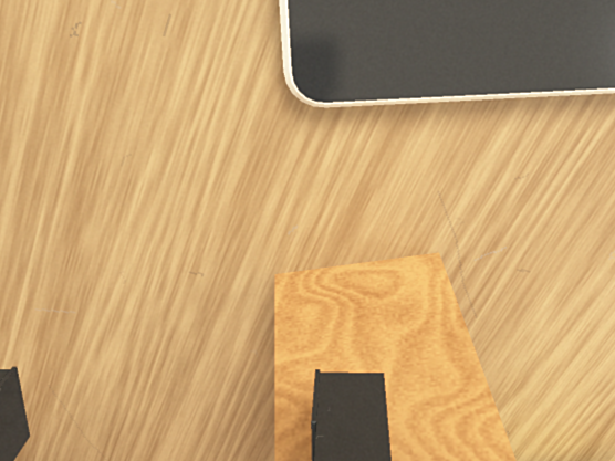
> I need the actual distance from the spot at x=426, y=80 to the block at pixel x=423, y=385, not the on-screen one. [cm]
7.8 cm
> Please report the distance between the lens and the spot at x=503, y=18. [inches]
6.9 in
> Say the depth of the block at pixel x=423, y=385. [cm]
17.3 cm
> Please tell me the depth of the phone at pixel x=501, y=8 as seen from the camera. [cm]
17.3 cm
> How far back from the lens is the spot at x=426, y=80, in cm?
18.2 cm
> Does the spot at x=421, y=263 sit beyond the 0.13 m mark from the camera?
yes
